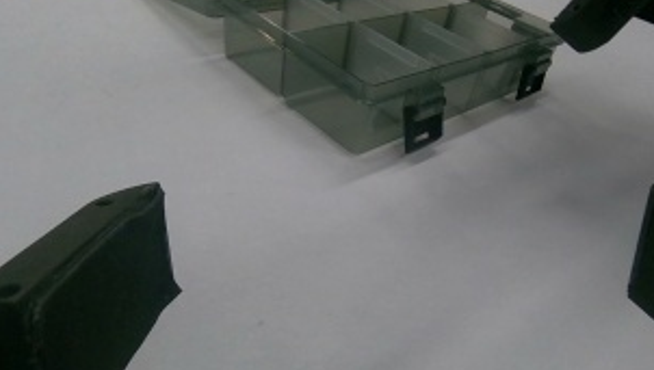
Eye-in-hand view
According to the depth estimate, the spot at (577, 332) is 177 mm from the camera.
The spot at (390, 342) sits 164 mm from the camera.
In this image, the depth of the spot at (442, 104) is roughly 246 mm.
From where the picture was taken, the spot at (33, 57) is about 276 mm away.
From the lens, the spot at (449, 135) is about 274 mm away.
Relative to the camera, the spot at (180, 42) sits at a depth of 313 mm.
